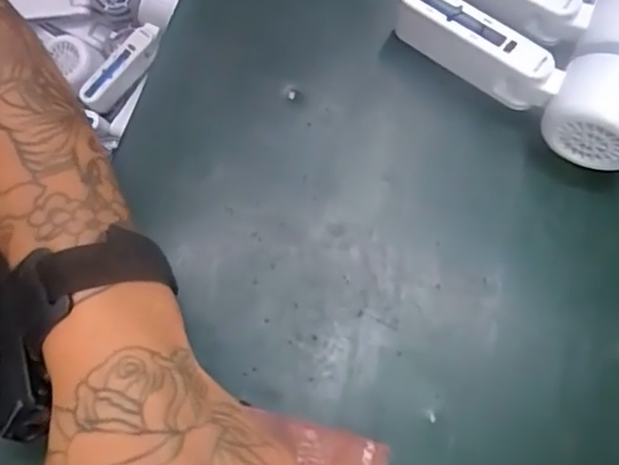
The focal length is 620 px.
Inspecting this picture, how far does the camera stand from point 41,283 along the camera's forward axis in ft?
0.854

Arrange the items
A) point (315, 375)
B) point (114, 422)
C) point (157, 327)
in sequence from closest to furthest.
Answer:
point (114, 422), point (157, 327), point (315, 375)

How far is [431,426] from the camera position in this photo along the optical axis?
33.7 cm

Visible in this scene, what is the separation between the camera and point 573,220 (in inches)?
14.59

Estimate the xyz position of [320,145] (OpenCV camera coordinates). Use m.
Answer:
(0.007, -0.054, 0.381)

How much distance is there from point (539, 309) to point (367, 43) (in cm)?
19.5

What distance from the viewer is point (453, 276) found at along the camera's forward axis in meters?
0.357

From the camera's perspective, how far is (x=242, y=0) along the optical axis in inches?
15.88

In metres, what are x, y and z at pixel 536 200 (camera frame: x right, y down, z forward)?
(0.135, -0.019, 0.371)

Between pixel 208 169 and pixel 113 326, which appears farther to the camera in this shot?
pixel 208 169

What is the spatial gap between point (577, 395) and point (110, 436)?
0.244 metres

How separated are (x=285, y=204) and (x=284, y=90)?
0.076 metres

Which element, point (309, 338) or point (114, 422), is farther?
point (309, 338)

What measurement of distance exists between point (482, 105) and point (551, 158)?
0.052 metres

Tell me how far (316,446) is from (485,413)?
10.1cm

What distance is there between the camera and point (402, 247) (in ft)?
1.184

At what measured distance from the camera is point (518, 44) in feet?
1.166

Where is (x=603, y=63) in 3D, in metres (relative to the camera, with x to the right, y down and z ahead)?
(0.166, -0.096, 0.346)

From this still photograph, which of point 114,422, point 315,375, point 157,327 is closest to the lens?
point 114,422

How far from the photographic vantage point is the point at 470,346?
1.149 ft

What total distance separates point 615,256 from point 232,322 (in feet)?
0.732

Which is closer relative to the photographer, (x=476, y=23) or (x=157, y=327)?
(x=157, y=327)

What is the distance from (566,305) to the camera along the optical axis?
35.8cm
